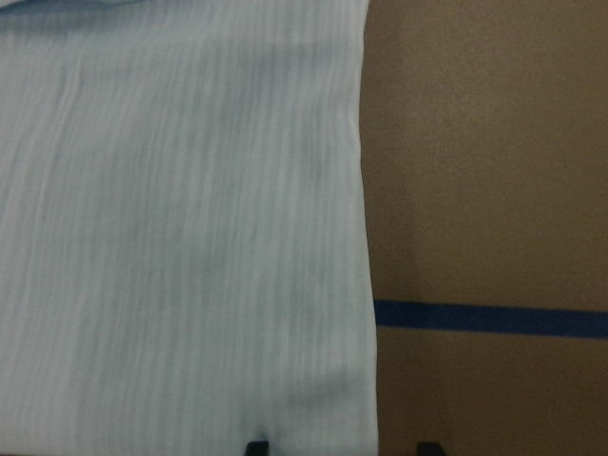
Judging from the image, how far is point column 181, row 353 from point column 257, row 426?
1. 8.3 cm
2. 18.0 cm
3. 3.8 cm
3.
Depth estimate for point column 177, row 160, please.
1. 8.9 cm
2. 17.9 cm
2.
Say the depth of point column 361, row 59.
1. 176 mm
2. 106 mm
1.
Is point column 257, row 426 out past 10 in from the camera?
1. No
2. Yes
1.
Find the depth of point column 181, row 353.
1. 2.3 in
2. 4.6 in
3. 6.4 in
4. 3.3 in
3.
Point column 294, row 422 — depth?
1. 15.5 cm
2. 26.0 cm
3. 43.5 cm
1.
